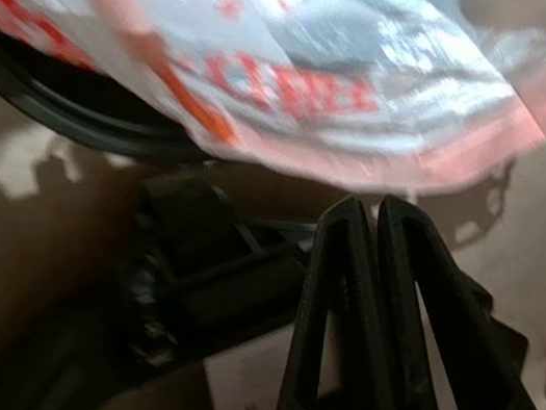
How far is point 191,189 from where the picture was taken? Use inches.
=> 23.4 inches
Please determine how far apart point 191,189 and point 5,334 are. Use inches.
=> 10.1 inches
Compute the norm of the vector from point 43,346 to point 230,341. Use inches.
=> 6.4 inches
Guess how far point 135,190 is from the lens. Use inches.
=> 25.9 inches
So how far away from us is point 230,341 in this picture? Use inches.
=> 18.5 inches
distance from point 31,141 to point 135,190? Use inches.
=> 4.2 inches
